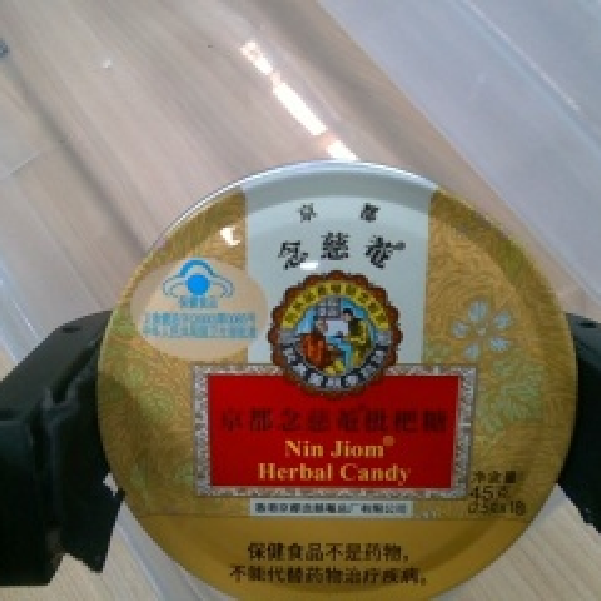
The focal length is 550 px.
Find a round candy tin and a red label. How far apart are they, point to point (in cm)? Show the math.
Round candy tin: at (339, 366), depth ≈ 6.6 cm
Red label: at (294, 439), depth ≈ 6.8 cm
Difference across the image ≈ 1.1 cm
Depth difference = 6.8 - 6.6 = 0.2 cm
Distance = sqrt(difference across the image^2 + depth difference^2) = sqrt(1.1^2 + 0.2^2) = 1.1 cm
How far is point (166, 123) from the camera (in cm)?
25.3
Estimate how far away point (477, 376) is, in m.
0.065
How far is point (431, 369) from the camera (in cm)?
6.5
